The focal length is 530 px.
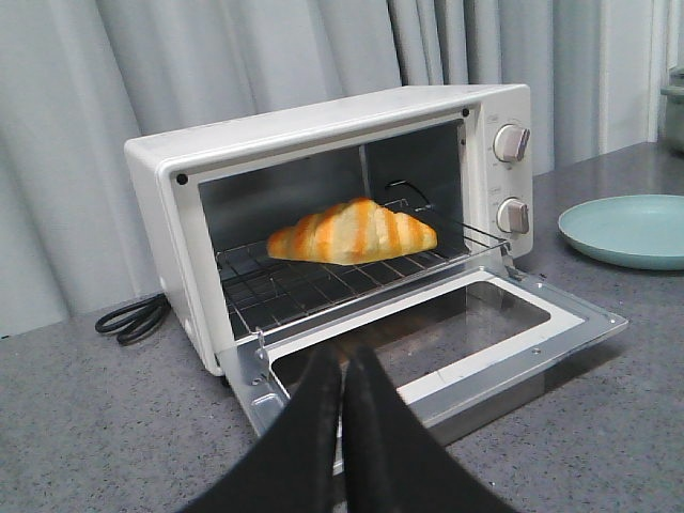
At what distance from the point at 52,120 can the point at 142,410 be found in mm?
345

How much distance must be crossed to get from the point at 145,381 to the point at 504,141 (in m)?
0.399

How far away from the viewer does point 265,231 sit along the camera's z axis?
2.030 ft

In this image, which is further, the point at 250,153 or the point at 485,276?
the point at 485,276

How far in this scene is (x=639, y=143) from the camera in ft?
3.321

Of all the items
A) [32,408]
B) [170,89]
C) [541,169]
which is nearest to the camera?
[32,408]

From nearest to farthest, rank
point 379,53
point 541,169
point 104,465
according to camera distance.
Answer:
point 104,465
point 379,53
point 541,169

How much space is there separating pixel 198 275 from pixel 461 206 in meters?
0.277

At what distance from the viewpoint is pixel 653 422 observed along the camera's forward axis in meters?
0.353

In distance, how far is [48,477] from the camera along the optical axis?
0.385 m

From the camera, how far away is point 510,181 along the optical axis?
0.517 metres

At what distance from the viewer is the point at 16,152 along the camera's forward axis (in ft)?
1.914

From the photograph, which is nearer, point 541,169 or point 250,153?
point 250,153

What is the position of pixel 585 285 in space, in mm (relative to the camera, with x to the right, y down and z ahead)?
(245, 51, 537)

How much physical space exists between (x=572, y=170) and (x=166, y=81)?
671mm

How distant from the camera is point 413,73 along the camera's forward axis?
77.9 centimetres

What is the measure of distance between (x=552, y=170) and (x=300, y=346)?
69.9cm

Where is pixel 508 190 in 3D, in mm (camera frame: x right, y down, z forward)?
(163, -44, 520)

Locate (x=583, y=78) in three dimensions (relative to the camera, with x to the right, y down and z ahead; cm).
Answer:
(41.9, -27.3, 92.7)

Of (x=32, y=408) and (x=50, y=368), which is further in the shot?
(x=50, y=368)

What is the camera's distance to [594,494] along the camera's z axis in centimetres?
30.8

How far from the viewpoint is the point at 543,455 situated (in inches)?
13.40

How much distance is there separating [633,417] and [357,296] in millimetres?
231
